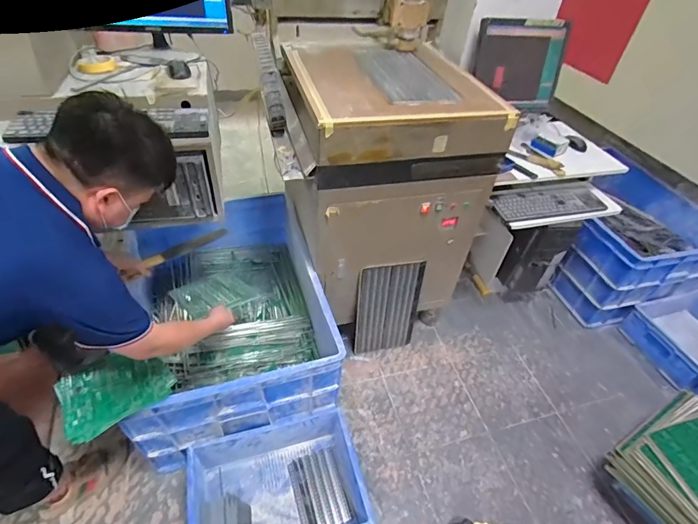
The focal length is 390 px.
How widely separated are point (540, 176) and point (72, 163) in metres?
1.45

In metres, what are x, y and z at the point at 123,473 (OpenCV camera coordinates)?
(-0.739, 0.691, 1.284)

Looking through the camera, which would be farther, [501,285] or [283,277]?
[501,285]

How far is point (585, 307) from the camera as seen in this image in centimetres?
190.3

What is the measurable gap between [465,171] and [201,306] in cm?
93.0

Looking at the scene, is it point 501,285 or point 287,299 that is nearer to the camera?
point 287,299

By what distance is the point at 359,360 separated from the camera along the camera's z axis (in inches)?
64.48

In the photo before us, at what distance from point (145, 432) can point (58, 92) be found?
908 millimetres

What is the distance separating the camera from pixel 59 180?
69.3 centimetres

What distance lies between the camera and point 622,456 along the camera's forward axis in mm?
1220

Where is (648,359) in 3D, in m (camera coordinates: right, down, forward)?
(1.335, 0.435, 1.749)

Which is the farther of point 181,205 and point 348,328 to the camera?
point 348,328

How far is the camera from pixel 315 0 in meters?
1.38

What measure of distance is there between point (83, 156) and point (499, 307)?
177.9 centimetres

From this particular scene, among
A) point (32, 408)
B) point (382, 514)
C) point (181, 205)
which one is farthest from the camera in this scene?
point (32, 408)

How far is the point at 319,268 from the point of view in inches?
52.60

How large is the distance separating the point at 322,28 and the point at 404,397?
1.51 metres

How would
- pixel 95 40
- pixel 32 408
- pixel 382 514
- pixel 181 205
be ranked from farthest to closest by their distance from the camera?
pixel 32 408 > pixel 95 40 > pixel 382 514 > pixel 181 205

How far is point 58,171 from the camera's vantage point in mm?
692

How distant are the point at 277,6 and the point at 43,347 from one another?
4.981 ft

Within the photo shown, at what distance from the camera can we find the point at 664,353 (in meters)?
1.69

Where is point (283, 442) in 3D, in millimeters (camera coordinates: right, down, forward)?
(-222, 615, 1335)

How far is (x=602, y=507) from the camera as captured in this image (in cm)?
131.6
